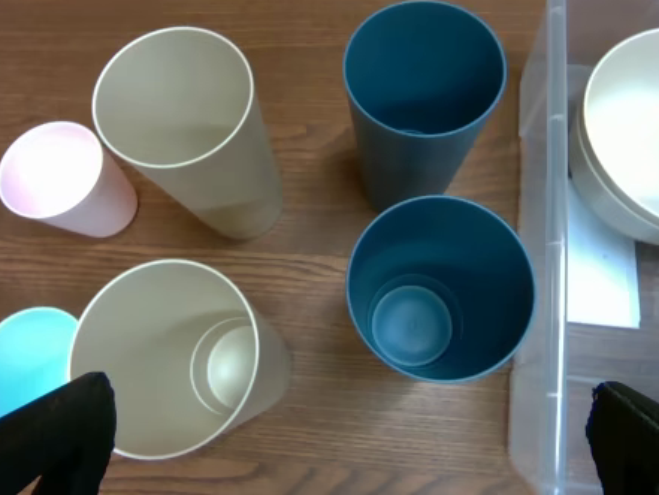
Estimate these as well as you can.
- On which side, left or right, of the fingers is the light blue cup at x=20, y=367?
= left
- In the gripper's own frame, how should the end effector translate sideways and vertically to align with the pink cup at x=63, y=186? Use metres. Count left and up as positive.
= (+0.223, -0.061)
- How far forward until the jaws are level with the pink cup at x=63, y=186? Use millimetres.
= 271
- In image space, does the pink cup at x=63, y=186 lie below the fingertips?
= no
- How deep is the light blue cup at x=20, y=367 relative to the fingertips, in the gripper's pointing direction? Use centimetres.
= 18.8
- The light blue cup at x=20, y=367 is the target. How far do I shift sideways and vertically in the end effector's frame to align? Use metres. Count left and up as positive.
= (+0.236, -0.164)
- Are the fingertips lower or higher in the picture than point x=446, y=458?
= higher
